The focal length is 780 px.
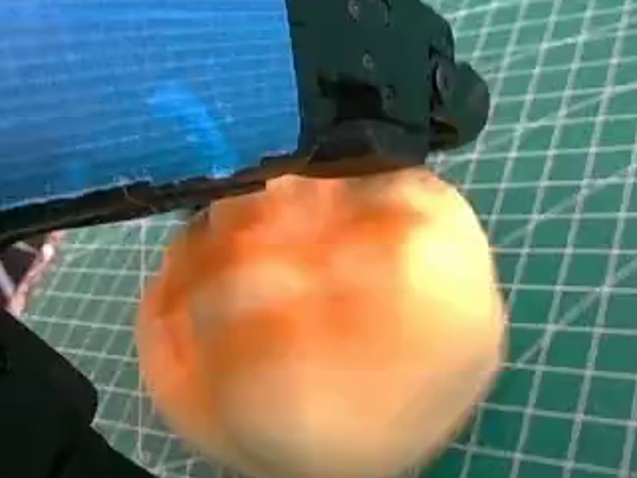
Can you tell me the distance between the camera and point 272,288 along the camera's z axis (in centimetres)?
13.7

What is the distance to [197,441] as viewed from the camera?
148 millimetres

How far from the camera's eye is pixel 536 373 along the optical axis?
0.513 ft

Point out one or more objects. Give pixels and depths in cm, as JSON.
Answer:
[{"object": "round bread", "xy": [324, 336], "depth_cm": 13.5}]

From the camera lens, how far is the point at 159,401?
0.151 metres

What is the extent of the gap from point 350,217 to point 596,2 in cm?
11.9

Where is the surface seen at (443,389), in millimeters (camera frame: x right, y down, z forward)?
(22, 27, 139)

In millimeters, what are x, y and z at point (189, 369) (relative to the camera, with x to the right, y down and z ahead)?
(-24, 25, 143)

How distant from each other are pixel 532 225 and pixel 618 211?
0.060 feet

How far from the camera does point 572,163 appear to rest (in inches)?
7.34

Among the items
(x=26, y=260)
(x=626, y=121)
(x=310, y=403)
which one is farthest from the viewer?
(x=26, y=260)

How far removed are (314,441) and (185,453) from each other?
0.199ft

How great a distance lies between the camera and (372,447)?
0.451ft

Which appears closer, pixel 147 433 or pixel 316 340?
pixel 316 340

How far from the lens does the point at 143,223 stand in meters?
0.250

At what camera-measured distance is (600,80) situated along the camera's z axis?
7.81 inches

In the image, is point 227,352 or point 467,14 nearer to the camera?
point 227,352
